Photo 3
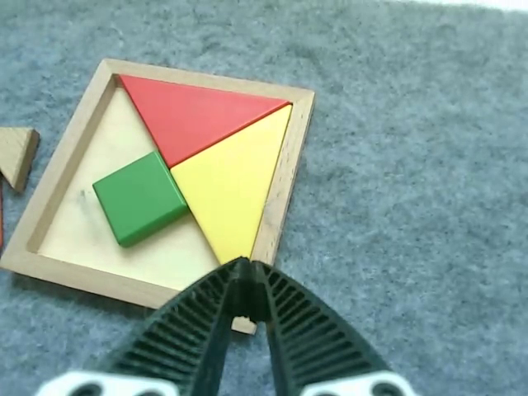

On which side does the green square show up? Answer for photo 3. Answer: left
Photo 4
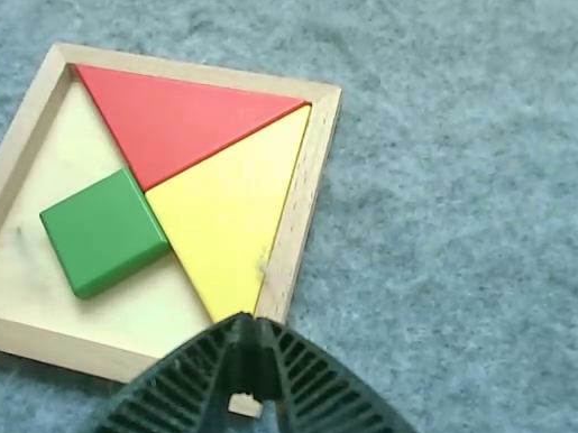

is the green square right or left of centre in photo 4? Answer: left
